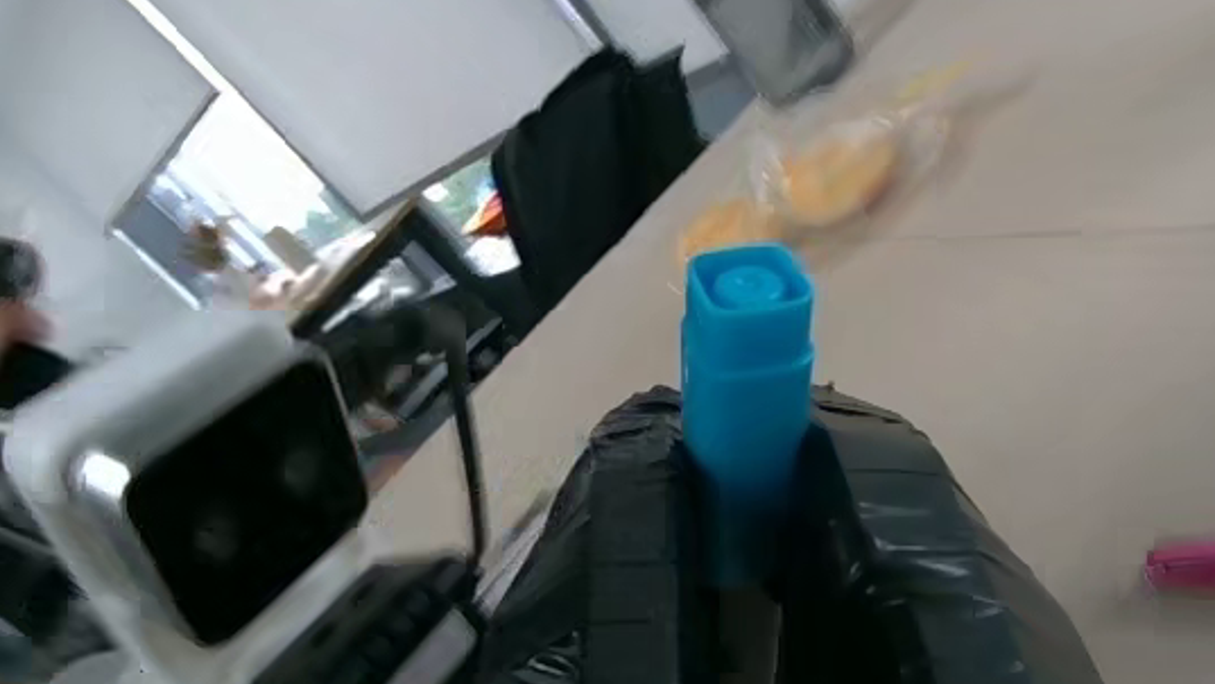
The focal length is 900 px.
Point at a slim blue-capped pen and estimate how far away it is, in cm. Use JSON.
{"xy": [743, 372], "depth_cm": 7.3}
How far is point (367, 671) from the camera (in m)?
0.140
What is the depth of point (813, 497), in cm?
7.5
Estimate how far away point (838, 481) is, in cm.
7.2
